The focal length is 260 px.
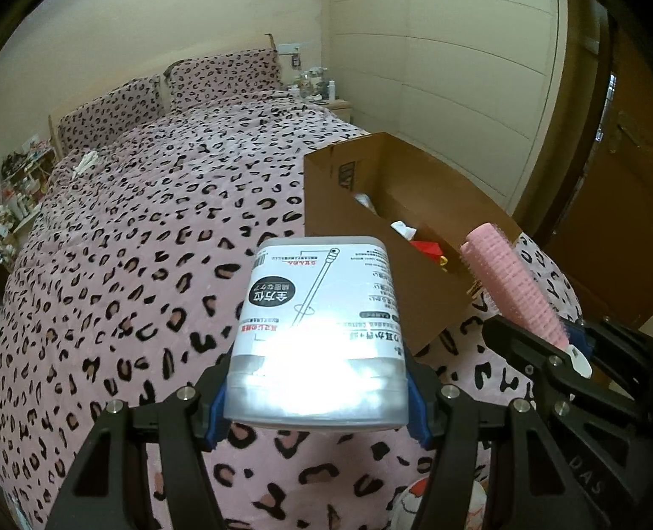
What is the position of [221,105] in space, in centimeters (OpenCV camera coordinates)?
(-56.5, -88.4, 114.6)

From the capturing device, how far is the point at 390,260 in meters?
0.240

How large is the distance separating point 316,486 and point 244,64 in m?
1.880

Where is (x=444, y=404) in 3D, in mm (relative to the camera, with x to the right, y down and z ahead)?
(38, 44, 68)

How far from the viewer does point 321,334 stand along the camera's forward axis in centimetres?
8.2

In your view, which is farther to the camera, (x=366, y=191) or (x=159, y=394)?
(x=366, y=191)

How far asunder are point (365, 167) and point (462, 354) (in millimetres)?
293

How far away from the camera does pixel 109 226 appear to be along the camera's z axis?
45.4 cm

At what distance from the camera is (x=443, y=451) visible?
0.049 meters

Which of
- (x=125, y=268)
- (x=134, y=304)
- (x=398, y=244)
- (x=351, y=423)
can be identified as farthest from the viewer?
(x=125, y=268)

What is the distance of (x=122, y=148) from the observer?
33.78 inches

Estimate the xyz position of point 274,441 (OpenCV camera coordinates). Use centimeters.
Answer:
(-5.6, 19.4, 23.4)

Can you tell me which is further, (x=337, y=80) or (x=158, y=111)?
(x=337, y=80)

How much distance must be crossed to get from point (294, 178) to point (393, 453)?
0.532m

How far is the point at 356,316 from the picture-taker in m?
0.086

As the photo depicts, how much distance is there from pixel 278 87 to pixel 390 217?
1.558m

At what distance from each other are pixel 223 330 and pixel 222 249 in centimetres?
14.7

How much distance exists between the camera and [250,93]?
3.987 feet

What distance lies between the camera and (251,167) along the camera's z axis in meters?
0.594

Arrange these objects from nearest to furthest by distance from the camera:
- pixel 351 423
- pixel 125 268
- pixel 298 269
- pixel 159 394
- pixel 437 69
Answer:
pixel 351 423 < pixel 298 269 < pixel 159 394 < pixel 125 268 < pixel 437 69

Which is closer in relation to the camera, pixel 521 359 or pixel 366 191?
pixel 521 359

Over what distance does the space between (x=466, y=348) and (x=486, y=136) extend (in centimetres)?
100.5

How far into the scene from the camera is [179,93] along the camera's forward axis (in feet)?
3.654
